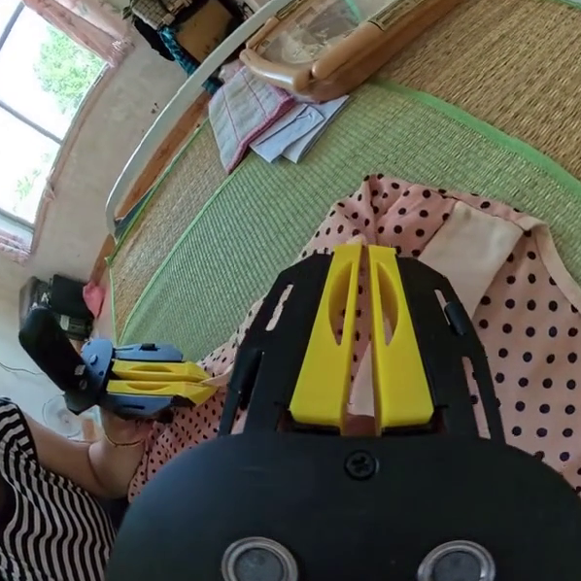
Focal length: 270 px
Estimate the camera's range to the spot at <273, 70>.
0.298 meters
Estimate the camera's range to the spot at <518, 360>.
0.128 meters
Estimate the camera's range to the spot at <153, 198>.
0.623 meters
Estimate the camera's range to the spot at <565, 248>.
0.114 meters
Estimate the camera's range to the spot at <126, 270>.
0.619 meters
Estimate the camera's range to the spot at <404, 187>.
0.188 meters
